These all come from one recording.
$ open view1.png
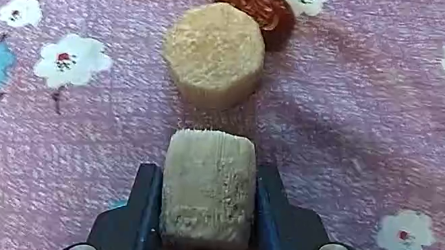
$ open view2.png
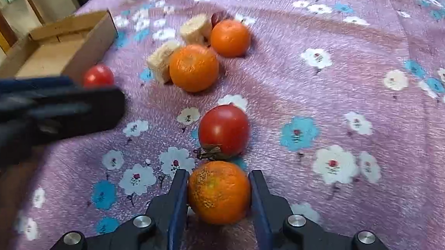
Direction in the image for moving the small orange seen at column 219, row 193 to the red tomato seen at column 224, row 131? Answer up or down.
up
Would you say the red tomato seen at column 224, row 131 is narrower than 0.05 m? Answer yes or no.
yes
